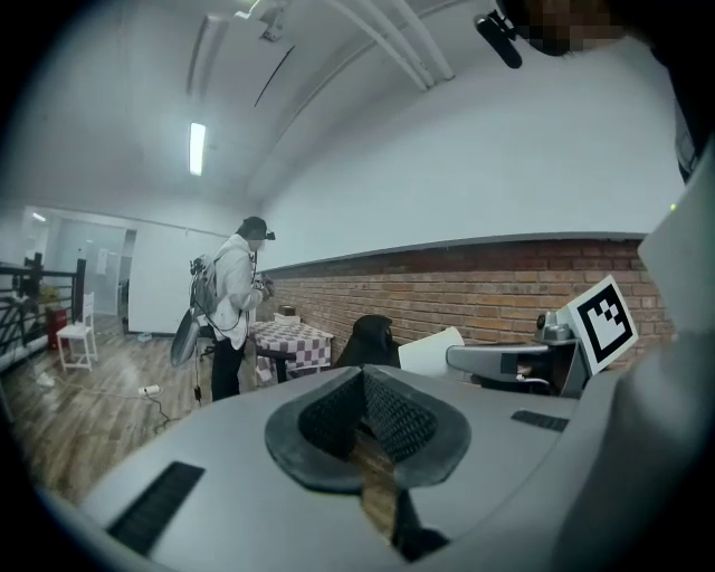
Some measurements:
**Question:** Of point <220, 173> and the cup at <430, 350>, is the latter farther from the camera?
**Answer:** No.

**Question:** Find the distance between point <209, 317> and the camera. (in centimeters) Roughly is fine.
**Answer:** About 93 centimeters.

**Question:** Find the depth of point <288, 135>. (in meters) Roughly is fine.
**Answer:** About 1.73 meters.

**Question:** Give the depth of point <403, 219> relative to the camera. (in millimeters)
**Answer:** About 951 millimeters.

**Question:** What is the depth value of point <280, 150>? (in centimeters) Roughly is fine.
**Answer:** About 197 centimeters.

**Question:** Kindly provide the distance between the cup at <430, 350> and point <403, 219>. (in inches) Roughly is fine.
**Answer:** About 36 inches.

